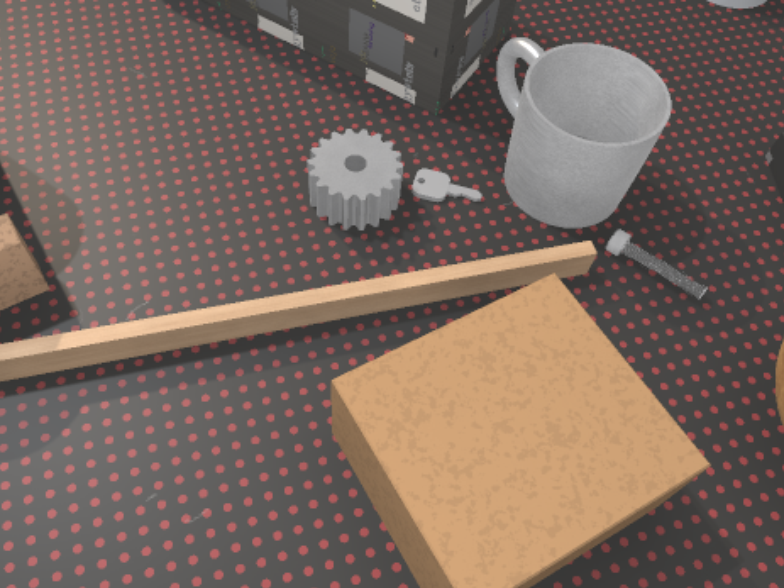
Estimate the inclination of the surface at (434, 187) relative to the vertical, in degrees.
89
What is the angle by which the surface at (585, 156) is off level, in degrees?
89
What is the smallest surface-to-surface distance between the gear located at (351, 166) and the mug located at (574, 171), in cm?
5.7
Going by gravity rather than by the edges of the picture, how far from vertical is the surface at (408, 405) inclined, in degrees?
90
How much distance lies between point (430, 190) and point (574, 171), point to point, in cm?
7.8
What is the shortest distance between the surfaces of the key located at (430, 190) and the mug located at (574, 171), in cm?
1.6
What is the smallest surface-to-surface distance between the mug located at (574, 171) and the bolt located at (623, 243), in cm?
1.2
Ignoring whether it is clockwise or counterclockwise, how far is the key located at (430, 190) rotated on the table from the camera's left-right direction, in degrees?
15
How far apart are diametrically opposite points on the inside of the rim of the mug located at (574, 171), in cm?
6.6
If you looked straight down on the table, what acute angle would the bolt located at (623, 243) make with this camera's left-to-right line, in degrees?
38
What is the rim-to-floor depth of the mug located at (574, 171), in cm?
5.6
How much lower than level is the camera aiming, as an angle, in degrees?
57
